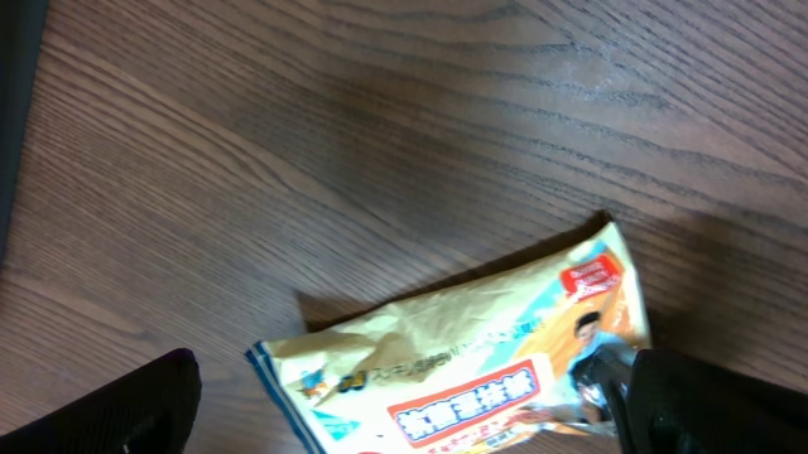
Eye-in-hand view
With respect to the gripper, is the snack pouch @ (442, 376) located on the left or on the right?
right

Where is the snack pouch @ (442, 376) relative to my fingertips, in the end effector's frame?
2.2 centimeters right, 10.5 centimeters down, 10.0 centimeters forward

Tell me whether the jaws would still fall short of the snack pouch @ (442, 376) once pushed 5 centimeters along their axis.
yes

